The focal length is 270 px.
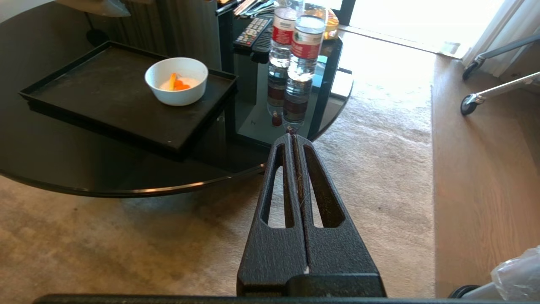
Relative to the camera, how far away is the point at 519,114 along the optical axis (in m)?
1.37

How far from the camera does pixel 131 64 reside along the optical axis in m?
0.63

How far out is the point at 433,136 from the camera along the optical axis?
120.8 cm

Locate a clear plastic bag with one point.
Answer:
(521, 272)

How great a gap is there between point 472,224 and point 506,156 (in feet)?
1.52

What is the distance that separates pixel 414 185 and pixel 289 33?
2.479ft

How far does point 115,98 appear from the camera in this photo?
55.2 cm

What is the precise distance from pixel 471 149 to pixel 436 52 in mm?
858

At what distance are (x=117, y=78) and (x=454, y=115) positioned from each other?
4.711 feet

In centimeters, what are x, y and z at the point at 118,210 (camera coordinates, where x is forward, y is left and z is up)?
(85.8, 48.6, -17.4)

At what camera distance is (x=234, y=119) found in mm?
546

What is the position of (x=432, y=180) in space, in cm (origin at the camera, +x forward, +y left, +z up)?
(104.5, -62.3, -9.8)

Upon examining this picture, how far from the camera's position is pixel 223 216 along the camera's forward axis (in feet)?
2.86

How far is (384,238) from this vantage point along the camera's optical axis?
869mm

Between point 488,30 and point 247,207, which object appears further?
point 488,30

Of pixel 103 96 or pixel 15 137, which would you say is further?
pixel 103 96

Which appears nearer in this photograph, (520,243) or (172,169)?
(172,169)

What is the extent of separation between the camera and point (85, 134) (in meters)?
0.49
